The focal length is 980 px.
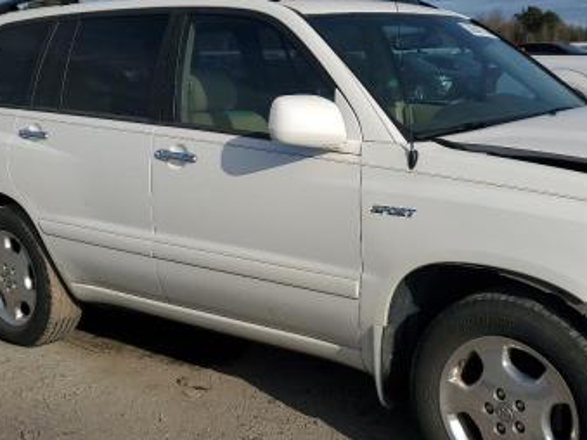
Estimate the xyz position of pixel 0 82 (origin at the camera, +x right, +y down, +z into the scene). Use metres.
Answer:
(-1.62, -0.77, 5.64)

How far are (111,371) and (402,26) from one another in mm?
2364

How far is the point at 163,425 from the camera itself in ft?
14.8

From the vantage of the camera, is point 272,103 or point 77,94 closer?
point 272,103

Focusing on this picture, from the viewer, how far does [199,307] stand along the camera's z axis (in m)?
4.60

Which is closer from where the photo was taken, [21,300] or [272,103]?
[272,103]

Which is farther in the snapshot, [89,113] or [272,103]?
[89,113]

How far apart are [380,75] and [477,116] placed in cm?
46

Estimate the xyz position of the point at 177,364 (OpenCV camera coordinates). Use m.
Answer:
(-0.62, 0.78, 5.32)

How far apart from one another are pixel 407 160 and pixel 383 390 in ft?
3.05

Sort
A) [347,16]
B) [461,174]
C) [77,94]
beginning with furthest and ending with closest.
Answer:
[77,94] > [347,16] > [461,174]

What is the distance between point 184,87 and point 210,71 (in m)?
0.14

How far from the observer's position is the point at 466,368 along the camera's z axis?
3.61 metres

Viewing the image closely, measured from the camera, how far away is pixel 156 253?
15.2ft

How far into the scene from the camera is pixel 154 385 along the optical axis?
5023 millimetres

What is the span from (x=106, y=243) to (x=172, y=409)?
2.86ft

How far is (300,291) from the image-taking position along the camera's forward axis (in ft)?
13.2

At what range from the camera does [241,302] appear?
14.2 feet

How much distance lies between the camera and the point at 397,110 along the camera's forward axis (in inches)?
152

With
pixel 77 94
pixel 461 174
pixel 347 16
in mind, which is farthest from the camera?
pixel 77 94

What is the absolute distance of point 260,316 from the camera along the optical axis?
4291 millimetres

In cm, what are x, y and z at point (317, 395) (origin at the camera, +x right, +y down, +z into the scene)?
(12, 86, 477)

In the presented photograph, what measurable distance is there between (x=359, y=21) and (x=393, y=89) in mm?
496
